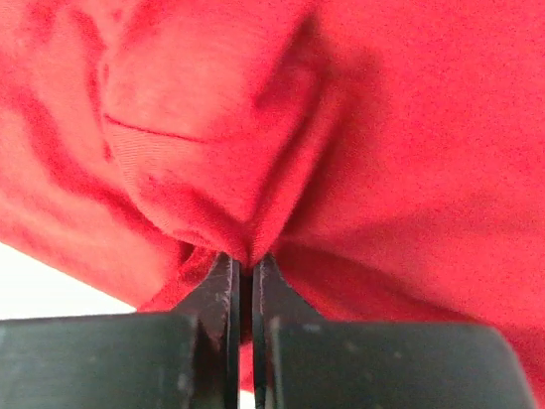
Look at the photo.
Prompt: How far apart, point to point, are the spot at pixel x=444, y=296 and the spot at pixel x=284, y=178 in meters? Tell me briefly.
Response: Roughly 0.084 m in a straight line.

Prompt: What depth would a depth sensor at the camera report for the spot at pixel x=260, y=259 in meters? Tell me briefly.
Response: Maybe 0.128 m.

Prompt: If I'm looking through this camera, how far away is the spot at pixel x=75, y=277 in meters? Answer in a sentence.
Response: The spot at pixel x=75, y=277 sits about 0.186 m away.

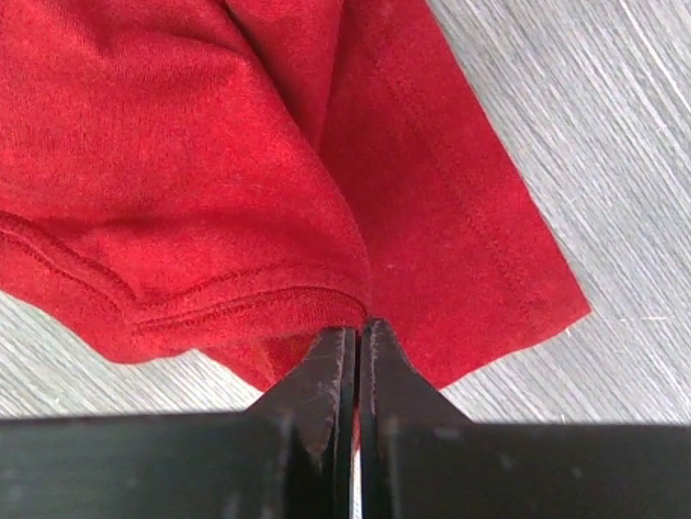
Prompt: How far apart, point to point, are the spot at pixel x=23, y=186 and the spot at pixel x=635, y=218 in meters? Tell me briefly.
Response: Roughly 0.217 m in a straight line.

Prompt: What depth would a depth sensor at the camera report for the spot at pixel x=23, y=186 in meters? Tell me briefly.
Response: Maybe 0.181 m.

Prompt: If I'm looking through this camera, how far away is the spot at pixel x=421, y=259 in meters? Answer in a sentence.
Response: The spot at pixel x=421, y=259 sits about 0.232 m away.

